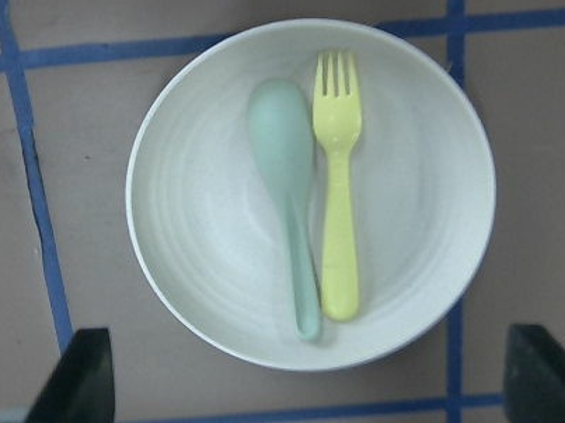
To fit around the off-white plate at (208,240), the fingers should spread 20 cm.
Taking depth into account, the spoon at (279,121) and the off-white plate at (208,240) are 8 cm apart.
